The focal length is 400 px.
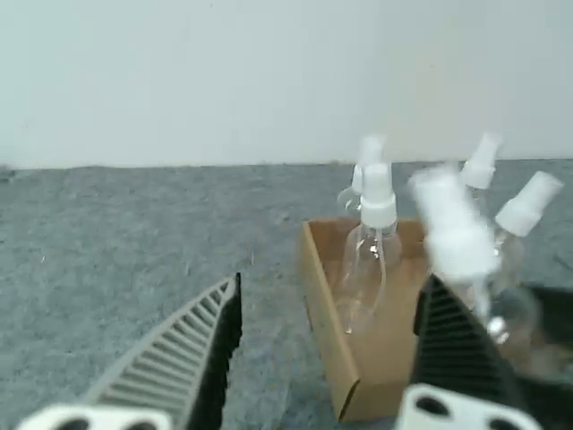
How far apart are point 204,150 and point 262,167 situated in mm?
104

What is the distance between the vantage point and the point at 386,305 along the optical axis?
33.1cm

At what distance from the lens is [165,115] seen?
48.5 centimetres

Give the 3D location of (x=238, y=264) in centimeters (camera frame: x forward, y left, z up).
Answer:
(34.4, 4.0, -3.9)

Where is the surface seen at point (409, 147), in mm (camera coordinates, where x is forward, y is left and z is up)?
(557, -171, 98)

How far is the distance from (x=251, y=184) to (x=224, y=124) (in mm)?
116

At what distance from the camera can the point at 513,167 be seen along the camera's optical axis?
550 millimetres

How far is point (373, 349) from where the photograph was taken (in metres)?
0.30

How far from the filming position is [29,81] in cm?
44.1

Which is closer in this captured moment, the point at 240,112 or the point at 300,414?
the point at 300,414

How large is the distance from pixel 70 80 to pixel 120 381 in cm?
45.5

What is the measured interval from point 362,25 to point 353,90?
76mm

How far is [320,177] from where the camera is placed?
44.5cm

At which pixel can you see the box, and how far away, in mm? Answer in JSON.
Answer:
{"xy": [327, 305], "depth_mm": 268}

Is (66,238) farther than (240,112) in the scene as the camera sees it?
No

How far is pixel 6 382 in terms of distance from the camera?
0.834ft

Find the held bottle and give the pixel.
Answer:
[452,236]

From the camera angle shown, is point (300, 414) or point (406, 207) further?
point (406, 207)

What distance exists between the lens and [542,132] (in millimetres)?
568
